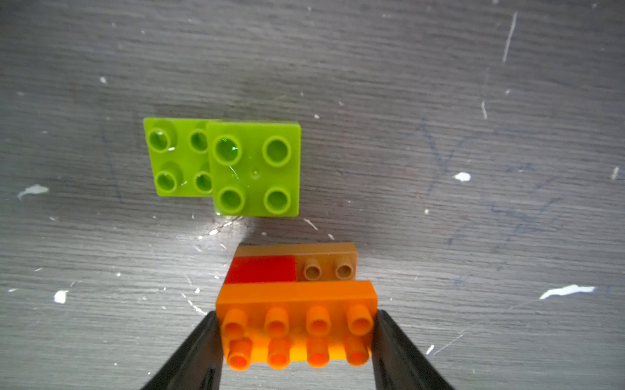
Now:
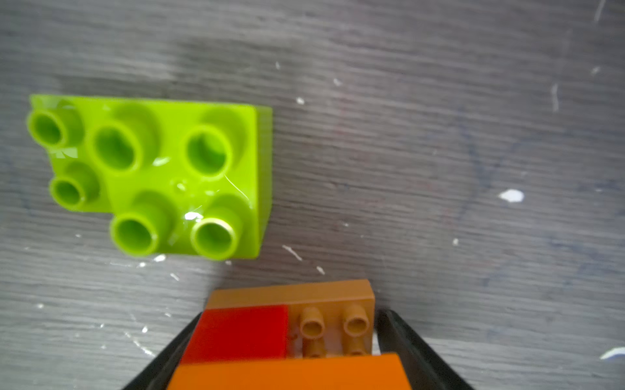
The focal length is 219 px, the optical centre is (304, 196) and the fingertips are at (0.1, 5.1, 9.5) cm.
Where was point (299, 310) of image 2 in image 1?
[303, 259]
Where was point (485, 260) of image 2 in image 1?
[448, 225]
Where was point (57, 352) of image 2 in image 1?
[127, 313]
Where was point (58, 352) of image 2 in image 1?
[127, 313]
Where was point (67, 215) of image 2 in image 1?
[148, 201]
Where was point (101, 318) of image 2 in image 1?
[164, 283]
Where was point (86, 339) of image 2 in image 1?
[151, 301]
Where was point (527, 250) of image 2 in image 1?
[477, 216]
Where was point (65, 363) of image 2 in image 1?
[132, 323]
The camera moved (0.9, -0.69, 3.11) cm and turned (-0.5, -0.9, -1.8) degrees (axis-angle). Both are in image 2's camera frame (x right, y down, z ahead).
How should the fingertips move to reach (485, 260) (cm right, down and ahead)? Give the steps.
In image 1: (448, 225)
Lens distortion: small
With the camera's turn undone = (448, 225) rotated by (0.5, 0.9, 1.8) degrees = (452, 228)
Parallax in x = 452 - 485 = -33 px
Pixels from centre = 452 - 304 = 148 px
Depth = (focal length * move right - pixels from centre * move ahead) / parallax = (219 * 0.9 - 148 * 3.11) / (-33) = (197.1 - 460.28) / (-33) = -263.18 / (-33) = 8.0 cm
Right of the camera = (x - centre x) * depth / focal length = (485 - 304) * 8.0 / 219 = 6.6 cm
Down from the camera = (y - centre y) * depth / focal length = (260 - 196) * 8.0 / 219 = 2.3 cm
Offset = (right, down, depth) - fingertips = (6.6, 2.3, 8.0) - (0.1, 5.1, 9.5) = (6.5, -2.8, -1.5) cm
Between the fingers? no
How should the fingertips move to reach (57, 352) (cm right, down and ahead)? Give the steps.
In image 1: (127, 313)
Lens distortion: small
With the camera's turn undone = (127, 313) rotated by (0.5, 0.9, 1.8) degrees = (130, 304)
Parallax in x = 130 - 57 = 73 px
Pixels from centre = 130 - 304 = -174 px
Depth = (focal length * move right - pixels from centre * move ahead) / parallax = (219 * 0.9 - (-174) * 3.11) / 73 = (197.1 - (-541.14)) / 73 = 738.24 / 73 = 10.1 cm
Right of the camera: about -11.4 cm
Down from the camera: about 6.8 cm
Offset = (right, down, depth) - fingertips = (-11.4, 6.8, 10.1) - (0.1, 5.1, 9.5) = (-11.5, 1.7, 0.6) cm
Between the fingers? no
